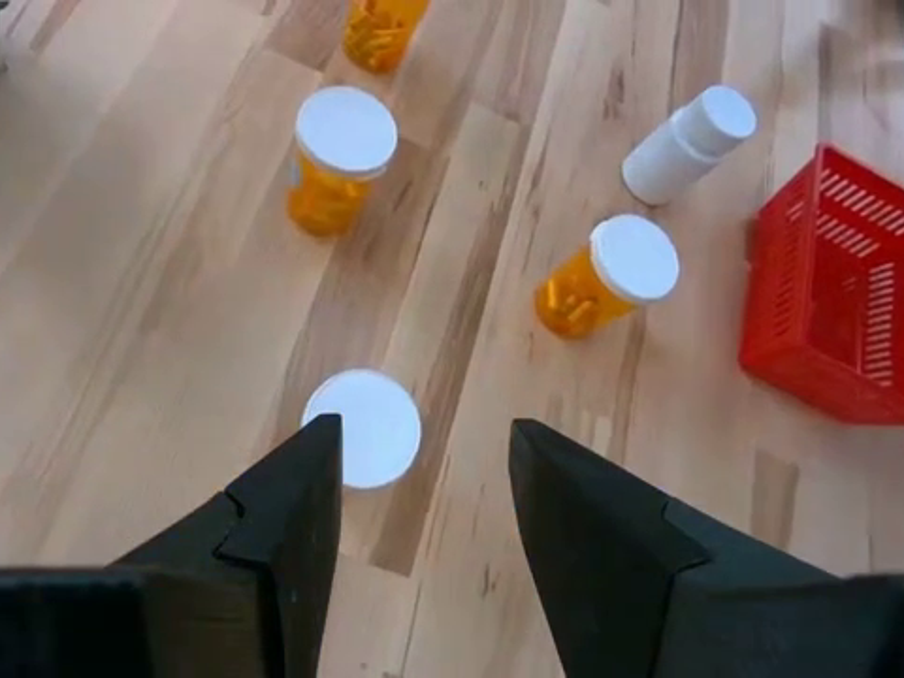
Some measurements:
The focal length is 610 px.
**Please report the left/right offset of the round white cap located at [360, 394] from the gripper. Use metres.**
0.017 m to the left

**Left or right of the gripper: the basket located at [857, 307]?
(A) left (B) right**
B

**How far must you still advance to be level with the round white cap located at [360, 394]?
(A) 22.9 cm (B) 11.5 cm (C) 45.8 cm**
B

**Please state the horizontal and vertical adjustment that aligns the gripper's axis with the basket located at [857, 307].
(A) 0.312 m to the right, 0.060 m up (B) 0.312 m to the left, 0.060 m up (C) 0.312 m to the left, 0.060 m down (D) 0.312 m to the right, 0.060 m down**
D

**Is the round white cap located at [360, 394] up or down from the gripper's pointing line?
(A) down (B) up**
A

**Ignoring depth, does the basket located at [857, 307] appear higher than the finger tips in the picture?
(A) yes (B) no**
A

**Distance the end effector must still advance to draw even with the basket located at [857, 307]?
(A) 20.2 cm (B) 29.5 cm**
B

